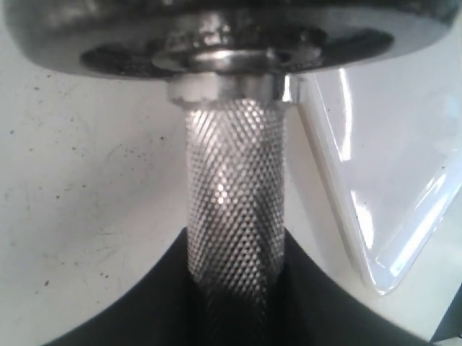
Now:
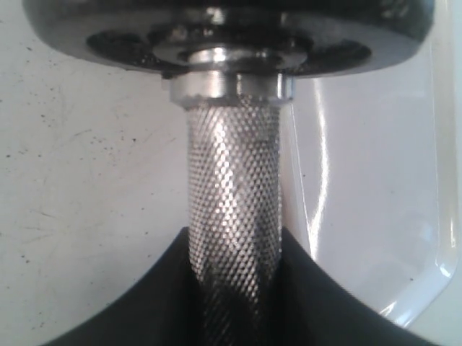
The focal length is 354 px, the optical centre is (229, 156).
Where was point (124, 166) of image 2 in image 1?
[161, 167]
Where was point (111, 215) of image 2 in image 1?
[163, 213]
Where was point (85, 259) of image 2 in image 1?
[153, 257]
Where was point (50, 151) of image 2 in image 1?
[92, 177]
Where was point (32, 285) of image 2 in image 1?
[117, 293]
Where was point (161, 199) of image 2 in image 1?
hidden
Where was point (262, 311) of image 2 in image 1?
moved
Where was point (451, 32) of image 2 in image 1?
out of view
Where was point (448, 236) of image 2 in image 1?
out of view
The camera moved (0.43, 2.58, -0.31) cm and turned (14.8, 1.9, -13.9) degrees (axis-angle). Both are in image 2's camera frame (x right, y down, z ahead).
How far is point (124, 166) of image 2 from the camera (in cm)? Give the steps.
Match in image 1: (161, 167)
Lens distortion: small
Without the rotation = (161, 167) rotated by (-14.8, -1.9, 13.9) degrees = (134, 242)
Parallax in y = 242 - 166 = 76 px
Pixels from centre = 242 - 156 = 86 px
Depth = (focal length * move down - pixels from centre * move ahead) / parallax = (354 * 2.58 - 86 * (-0.31)) / 76 = (913.32 - (-26.66)) / 76 = 939.98 / 76 = 12.4 cm
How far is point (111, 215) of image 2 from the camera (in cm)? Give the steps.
Match in image 1: (163, 213)
Lens distortion: small
Without the rotation = (163, 213) rotated by (-14.8, -1.9, 13.9) degrees = (121, 292)
Parallax in y = 292 - 215 = 77 px
Pixels from centre = 292 - 156 = 136 px
Depth = (focal length * move down - pixels from centre * move ahead) / parallax = (354 * 2.58 - 136 * (-0.31)) / 77 = (913.32 - (-42.16)) / 77 = 955.48 / 77 = 12.4 cm
